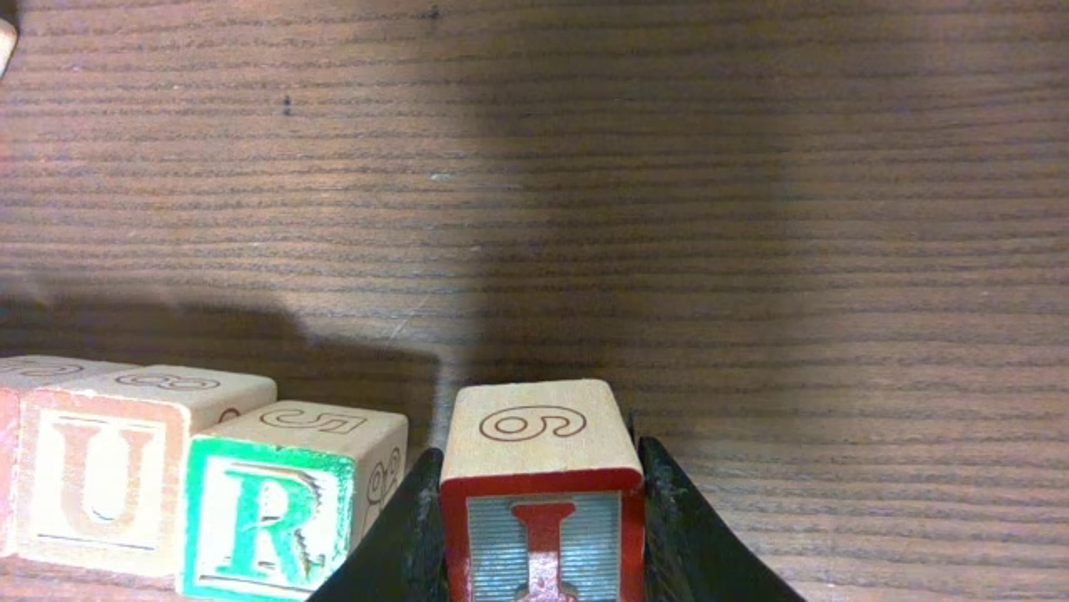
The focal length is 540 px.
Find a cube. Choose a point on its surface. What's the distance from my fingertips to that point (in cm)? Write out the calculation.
Where the fingertips would meet: pixel (528, 498), depth ≈ 9.5 cm
Cube: pixel (543, 517), depth ≈ 7.9 cm
Forward = object depth − fingertip depth = 7.9 − 9.5 = -1.6 cm
Right of the fingertips ≈ 0.2 cm
Down from the fingertips ≈ -0.3 cm
Distance = √(forward² + right² + down²) = √((-1.6)² + 0.2² + (-0.3)²) = 1.6 cm
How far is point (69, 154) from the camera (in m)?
0.124
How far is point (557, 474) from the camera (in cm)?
7.9
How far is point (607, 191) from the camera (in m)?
0.116
